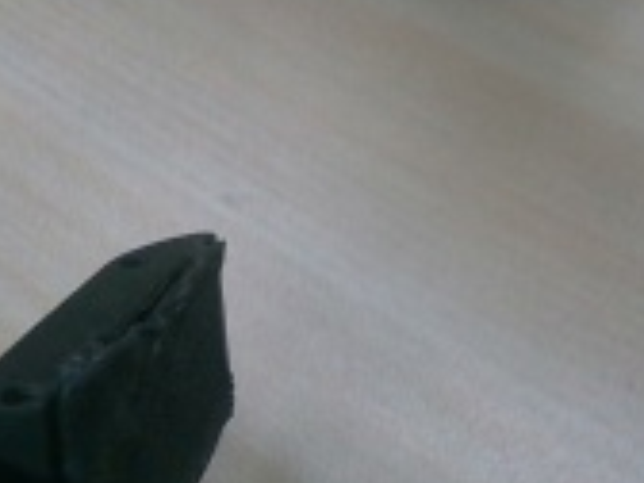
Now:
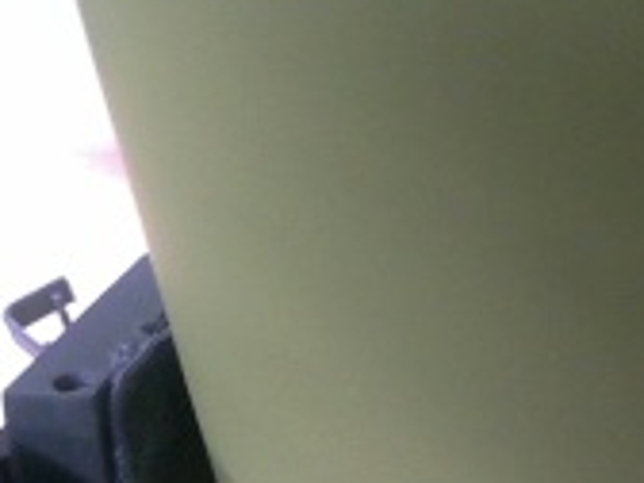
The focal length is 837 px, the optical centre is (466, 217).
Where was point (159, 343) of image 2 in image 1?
on the gripper
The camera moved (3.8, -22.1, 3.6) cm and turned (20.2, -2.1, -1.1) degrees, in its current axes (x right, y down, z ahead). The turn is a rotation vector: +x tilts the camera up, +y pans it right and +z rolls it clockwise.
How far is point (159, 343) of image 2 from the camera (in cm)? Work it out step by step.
In image 1: it moves with the camera, so can't triangulate
Depth by eye ≈ 7.5 cm
